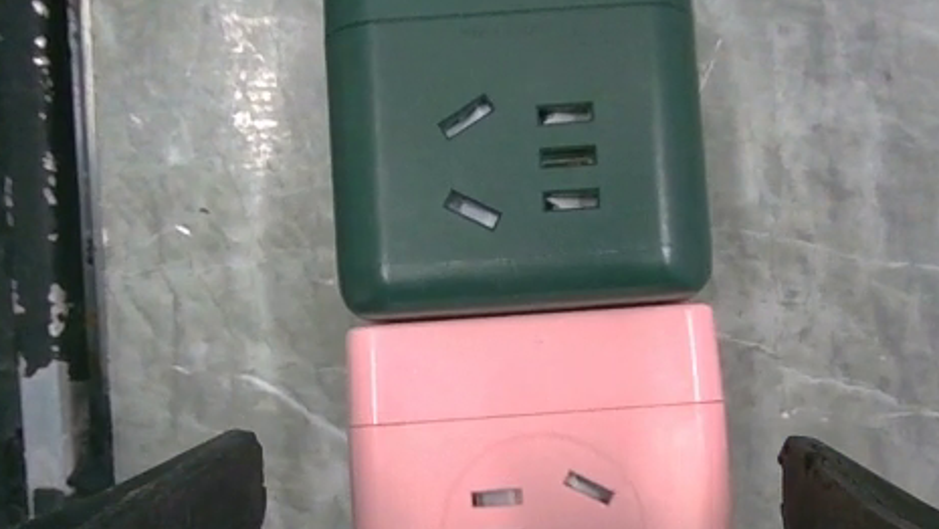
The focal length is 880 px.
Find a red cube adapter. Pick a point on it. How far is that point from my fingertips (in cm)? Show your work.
Where the fingertips would meet: pixel (517, 457), depth: about 14.9 cm
Red cube adapter: pixel (538, 420), depth: about 13.3 cm
Ahead = object depth - fingertip depth = 13.3 - 14.9 = -1.6 cm
Right of the fingertips: about 0.4 cm
Down from the fingertips: about -0.7 cm
Straight-line distance = sqrt(ahead^2 + right^2 + down^2) = sqrt((-1.6)^2 + 0.4^2 + (-0.7)^2) = 1.8 cm
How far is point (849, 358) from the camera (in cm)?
19.6
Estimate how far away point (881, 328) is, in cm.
19.5
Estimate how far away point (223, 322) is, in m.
0.192
